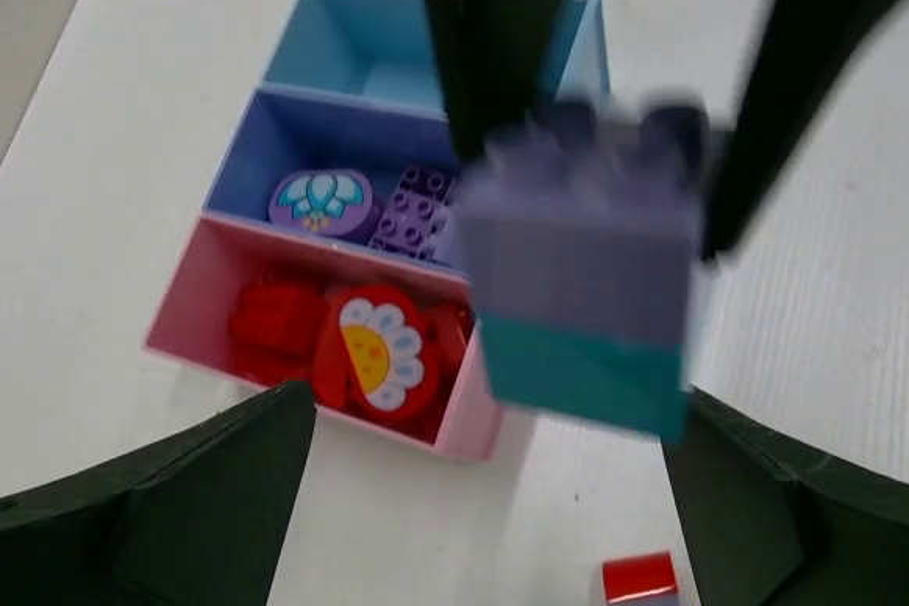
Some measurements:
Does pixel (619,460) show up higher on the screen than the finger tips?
no
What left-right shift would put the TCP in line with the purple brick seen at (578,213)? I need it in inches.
right: 0.6
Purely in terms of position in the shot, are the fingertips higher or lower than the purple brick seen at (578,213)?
lower
